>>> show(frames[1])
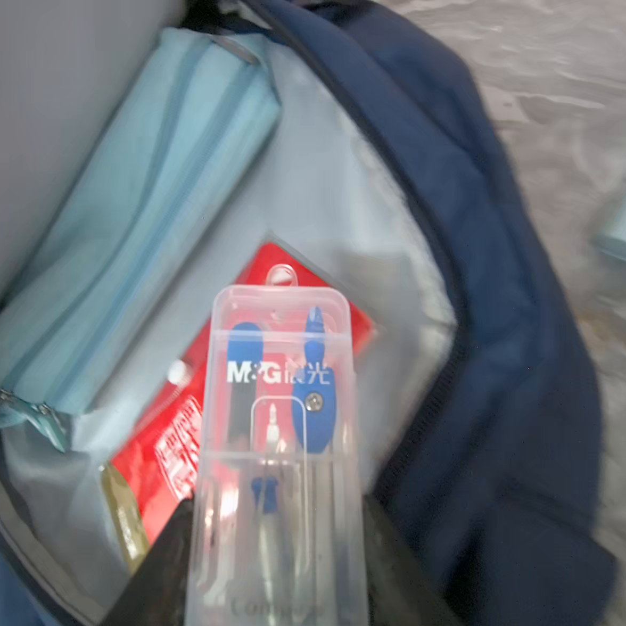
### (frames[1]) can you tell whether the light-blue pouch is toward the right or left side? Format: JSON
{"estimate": "left"}

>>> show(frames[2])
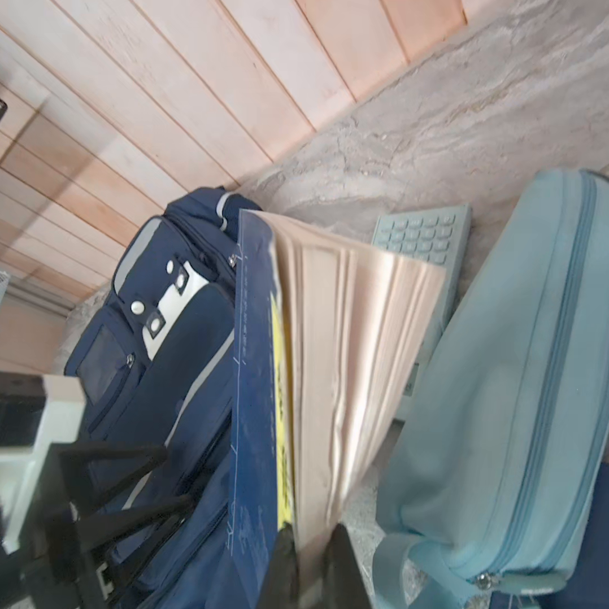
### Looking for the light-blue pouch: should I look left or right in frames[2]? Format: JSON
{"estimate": "right"}

